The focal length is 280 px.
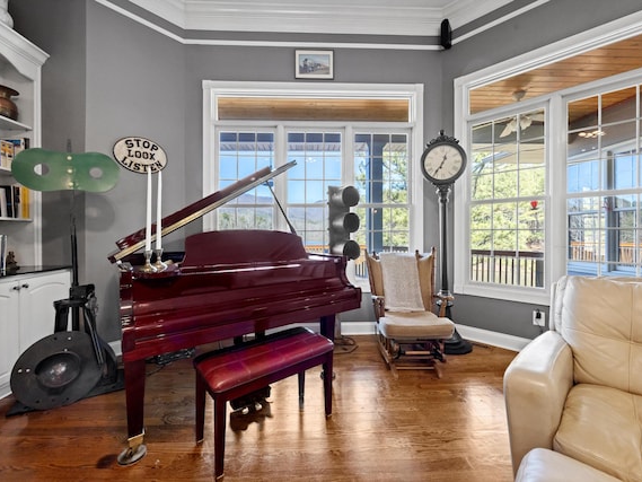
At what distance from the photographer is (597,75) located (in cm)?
260

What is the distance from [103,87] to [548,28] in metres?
4.15

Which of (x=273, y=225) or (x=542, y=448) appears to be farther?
(x=273, y=225)

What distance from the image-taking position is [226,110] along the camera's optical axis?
3.28 metres

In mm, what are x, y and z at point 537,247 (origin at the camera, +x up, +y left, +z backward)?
(-69, -2200, -2939)

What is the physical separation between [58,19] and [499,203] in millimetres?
4553

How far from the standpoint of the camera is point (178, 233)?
3.03 meters

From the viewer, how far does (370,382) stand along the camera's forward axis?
224cm

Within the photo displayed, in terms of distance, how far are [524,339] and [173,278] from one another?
3.18 meters

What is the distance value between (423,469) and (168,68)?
3956 mm

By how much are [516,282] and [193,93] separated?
4.05 metres

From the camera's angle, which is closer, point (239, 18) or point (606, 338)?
point (606, 338)

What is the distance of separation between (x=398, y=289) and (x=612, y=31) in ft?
9.17

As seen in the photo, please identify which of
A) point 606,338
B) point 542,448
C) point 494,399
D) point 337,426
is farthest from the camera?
point 494,399

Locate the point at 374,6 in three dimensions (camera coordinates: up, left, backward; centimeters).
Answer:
(251, -56, -304)

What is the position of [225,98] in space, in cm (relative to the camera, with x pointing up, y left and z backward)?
(166, 112, -326)

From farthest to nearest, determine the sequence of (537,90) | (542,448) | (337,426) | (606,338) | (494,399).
(537,90)
(494,399)
(337,426)
(606,338)
(542,448)

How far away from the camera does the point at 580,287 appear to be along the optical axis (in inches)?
60.5

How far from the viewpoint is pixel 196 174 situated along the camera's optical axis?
3099mm

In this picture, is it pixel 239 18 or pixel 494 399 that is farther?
pixel 239 18

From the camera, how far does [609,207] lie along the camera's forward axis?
2641 mm

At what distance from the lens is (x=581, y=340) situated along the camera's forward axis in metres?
1.44

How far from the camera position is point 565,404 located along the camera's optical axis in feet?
4.05
